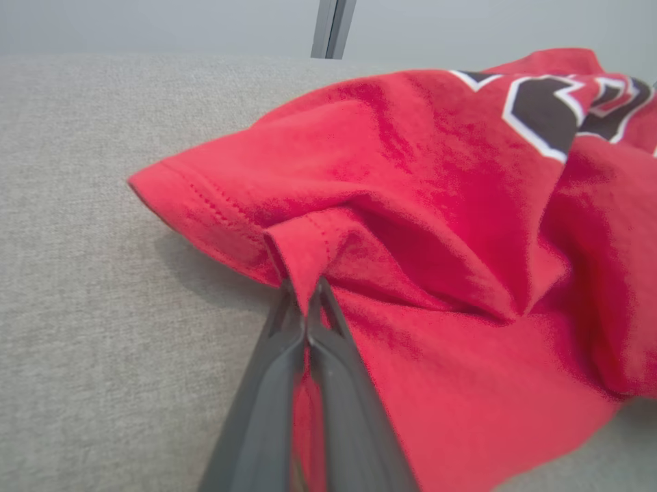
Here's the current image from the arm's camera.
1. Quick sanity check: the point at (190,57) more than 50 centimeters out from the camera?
No
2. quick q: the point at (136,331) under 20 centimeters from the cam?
Yes
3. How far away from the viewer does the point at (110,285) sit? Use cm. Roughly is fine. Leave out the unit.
12
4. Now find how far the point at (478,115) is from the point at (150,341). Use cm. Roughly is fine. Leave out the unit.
15
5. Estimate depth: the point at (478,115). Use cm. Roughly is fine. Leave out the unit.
13
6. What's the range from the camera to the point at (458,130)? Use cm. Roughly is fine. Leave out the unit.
14
